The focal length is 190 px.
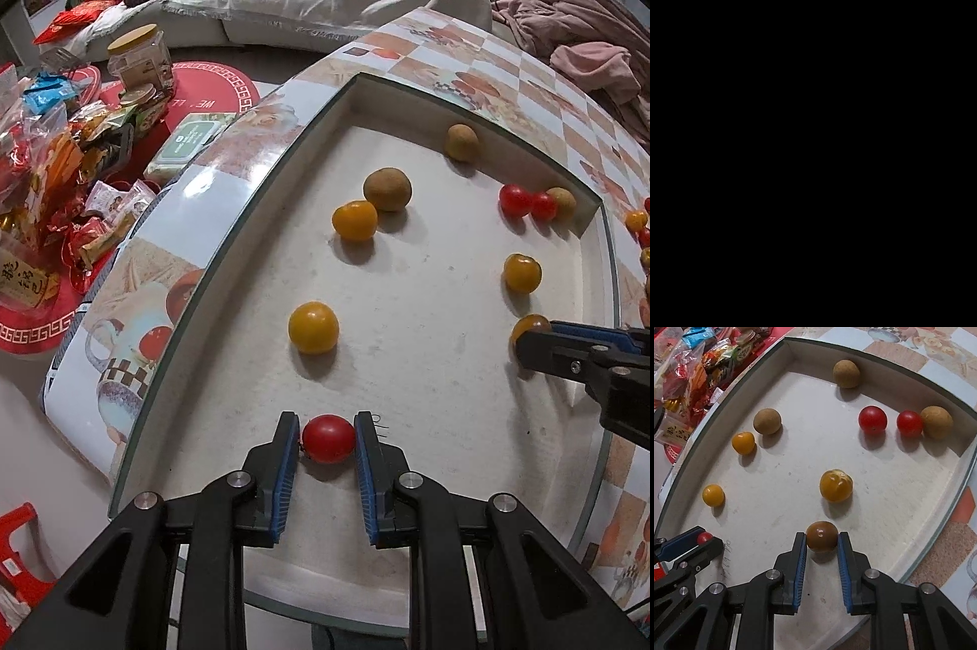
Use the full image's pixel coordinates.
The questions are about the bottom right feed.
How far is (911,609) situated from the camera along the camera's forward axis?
0.190 ft

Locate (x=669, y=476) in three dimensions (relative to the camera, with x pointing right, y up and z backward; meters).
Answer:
(-0.226, 0.020, -0.224)

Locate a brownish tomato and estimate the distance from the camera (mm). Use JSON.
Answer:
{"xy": [821, 536], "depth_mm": 115}

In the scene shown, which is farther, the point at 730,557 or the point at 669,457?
the point at 669,457

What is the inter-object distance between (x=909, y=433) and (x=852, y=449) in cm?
4.6

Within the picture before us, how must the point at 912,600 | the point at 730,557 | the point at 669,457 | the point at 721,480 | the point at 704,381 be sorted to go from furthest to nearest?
the point at 669,457, the point at 704,381, the point at 721,480, the point at 730,557, the point at 912,600

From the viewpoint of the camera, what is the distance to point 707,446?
0.171m

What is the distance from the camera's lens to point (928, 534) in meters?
0.096

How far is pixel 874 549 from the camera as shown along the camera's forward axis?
0.406 feet

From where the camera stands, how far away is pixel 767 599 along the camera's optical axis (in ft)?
0.193

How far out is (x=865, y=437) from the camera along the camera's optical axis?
14.1cm

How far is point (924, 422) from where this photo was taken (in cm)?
11.6

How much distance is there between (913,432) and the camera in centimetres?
11.8

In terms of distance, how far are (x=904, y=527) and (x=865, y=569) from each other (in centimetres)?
6.0

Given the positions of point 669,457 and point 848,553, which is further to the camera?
point 669,457

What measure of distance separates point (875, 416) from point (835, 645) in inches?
6.32

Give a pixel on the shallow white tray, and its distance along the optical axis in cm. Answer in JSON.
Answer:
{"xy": [974, 455], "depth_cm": 8.7}

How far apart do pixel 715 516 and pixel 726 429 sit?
9.3 centimetres

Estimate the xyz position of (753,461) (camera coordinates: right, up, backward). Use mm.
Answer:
(-58, 25, -166)
